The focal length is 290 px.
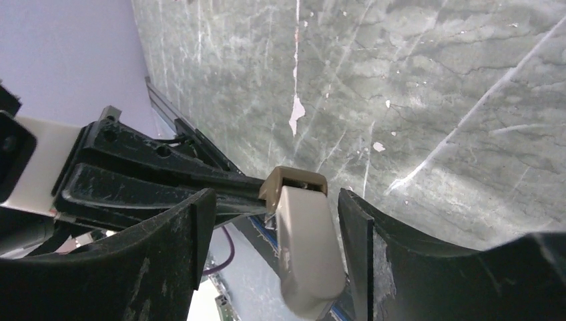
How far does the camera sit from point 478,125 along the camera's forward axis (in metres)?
0.13

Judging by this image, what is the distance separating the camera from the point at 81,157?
0.585 ft

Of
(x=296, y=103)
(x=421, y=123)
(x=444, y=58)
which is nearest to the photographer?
(x=444, y=58)

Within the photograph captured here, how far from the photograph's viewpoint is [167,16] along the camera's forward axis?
0.41m

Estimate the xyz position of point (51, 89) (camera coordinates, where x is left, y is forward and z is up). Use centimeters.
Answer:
(45.6, 55.1, 13.4)

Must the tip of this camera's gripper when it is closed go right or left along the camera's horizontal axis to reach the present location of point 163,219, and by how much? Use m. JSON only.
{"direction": "left", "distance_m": 0.038}

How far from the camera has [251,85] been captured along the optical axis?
0.28 meters

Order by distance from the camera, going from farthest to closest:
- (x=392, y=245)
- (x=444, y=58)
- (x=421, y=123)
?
(x=421, y=123), (x=444, y=58), (x=392, y=245)

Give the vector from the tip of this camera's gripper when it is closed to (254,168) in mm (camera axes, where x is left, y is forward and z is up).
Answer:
(34, 196, 7)

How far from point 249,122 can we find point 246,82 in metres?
0.04

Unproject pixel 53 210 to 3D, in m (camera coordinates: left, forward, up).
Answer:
(0.141, 0.173, -0.031)

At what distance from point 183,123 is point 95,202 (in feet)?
1.19

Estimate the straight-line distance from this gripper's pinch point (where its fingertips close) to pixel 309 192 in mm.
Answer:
19

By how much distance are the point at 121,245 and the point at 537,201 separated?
0.16 meters

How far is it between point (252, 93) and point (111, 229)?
0.17 metres

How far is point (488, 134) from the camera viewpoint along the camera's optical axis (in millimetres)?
129

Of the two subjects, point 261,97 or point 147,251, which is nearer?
point 147,251

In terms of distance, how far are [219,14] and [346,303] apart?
12.11 inches

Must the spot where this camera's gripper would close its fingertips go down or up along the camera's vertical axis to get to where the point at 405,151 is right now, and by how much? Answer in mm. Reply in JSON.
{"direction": "up", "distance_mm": 23}

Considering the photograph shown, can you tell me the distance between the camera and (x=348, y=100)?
189 mm

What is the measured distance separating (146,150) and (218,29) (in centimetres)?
17.1

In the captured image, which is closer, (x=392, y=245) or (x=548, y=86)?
(x=392, y=245)

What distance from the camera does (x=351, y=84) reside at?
0.18 metres

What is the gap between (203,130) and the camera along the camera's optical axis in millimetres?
451

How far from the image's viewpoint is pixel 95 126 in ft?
0.60

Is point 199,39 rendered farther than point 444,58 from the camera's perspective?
Yes

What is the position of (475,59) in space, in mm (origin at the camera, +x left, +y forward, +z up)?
(-80, 123, 42)
